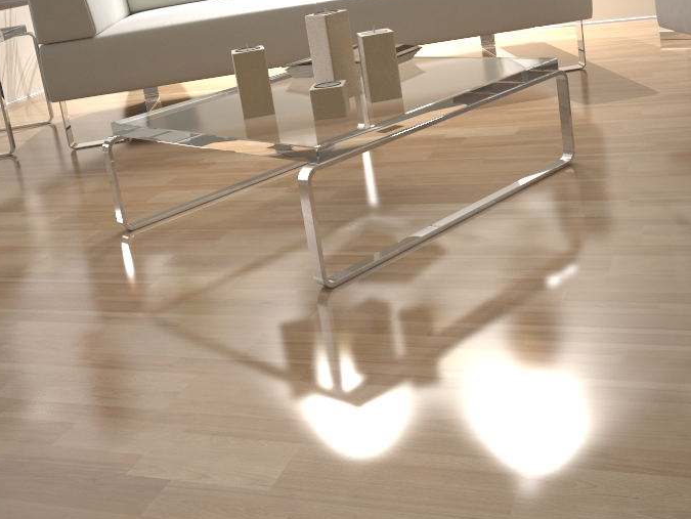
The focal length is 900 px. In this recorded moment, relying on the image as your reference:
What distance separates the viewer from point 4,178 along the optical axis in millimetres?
2743

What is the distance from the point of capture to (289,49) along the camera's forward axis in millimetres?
2784

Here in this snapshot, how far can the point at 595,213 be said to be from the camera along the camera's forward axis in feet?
5.66

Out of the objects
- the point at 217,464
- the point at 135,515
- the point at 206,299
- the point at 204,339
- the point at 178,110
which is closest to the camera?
the point at 135,515

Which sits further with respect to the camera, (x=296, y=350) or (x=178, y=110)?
(x=178, y=110)

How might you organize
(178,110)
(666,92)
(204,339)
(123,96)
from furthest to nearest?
1. (123,96)
2. (666,92)
3. (178,110)
4. (204,339)

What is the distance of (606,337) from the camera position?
4.20 ft

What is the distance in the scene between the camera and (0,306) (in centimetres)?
174

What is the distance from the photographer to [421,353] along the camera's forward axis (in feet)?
4.32

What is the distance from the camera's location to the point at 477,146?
7.51 feet

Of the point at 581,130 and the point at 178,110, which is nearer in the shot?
the point at 178,110

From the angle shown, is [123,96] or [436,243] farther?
[123,96]

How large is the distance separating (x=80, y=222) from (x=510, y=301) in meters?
1.18

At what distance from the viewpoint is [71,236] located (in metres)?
2.09

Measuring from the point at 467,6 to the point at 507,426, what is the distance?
76.3 inches

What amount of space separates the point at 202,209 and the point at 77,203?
423 mm

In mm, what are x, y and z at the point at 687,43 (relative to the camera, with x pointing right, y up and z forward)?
(1242, 776, 3166)

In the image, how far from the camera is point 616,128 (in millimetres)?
2257

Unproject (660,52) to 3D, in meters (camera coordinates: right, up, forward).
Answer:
(1.11, 0.72, 3.08)

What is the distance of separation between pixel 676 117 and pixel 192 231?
49.4 inches

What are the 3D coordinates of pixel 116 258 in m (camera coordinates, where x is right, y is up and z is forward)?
(-0.48, 0.00, 1.90)

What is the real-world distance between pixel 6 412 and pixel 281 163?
122cm

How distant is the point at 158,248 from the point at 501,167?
0.80m
